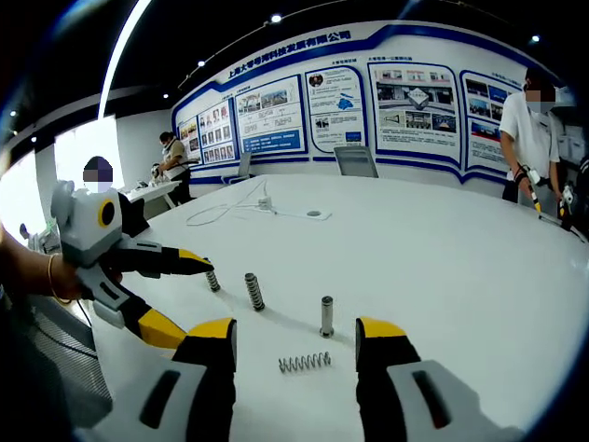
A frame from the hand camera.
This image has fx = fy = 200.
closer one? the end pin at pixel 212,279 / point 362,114 the end pin at pixel 212,279
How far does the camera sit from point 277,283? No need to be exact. roughly 29 centimetres
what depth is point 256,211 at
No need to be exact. roughly 62 centimetres
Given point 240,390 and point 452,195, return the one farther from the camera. point 452,195
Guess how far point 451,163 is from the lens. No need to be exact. roughly 147 centimetres
